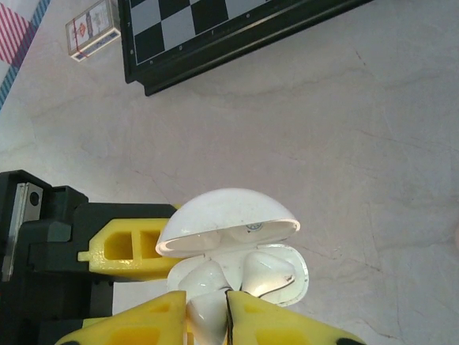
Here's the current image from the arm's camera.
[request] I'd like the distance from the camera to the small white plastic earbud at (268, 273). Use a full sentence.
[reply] The range from the camera to the small white plastic earbud at (268, 273) is 97 millimeters.
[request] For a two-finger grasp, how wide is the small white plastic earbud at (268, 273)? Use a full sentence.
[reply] A grasp on the small white plastic earbud at (268, 273) requires a jaw opening of about 16 millimeters.
